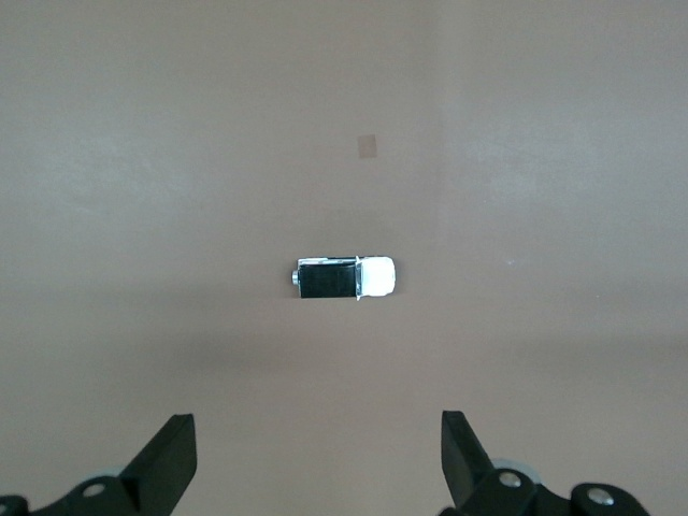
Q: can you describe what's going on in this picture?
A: a small white toy vehicle with a black top sits alone on a plain beige-grey surface, seen from above. two dark gripper fingers poke in from the bottom corners, and there's a faint tan square mark on the surface.
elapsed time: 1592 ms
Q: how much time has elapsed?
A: the elapsed time is 1592 ms.
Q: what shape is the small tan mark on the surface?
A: roughly square
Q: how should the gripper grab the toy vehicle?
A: gently, by its two long sides
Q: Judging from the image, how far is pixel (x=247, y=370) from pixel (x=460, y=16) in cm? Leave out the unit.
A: 54.9
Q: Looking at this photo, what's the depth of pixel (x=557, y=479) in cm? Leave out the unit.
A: 59.0
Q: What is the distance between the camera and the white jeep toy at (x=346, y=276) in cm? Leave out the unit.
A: 52.1
